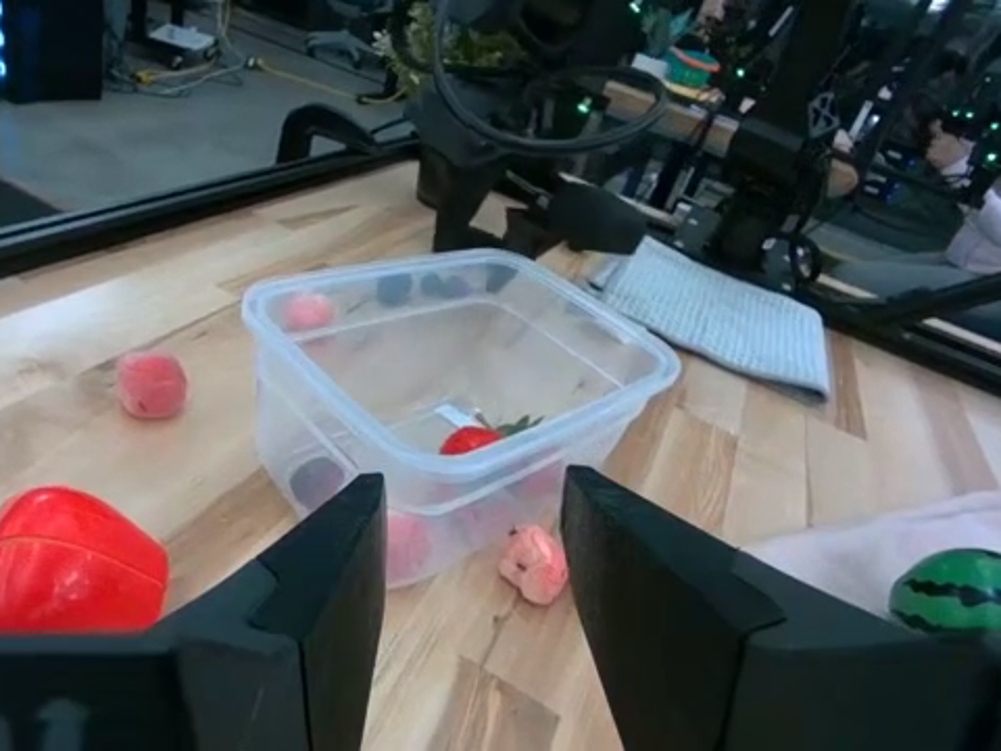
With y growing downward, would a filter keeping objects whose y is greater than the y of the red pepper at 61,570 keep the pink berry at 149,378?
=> no
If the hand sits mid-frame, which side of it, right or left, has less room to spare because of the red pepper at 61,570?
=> left
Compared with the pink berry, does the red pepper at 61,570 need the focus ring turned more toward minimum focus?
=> yes
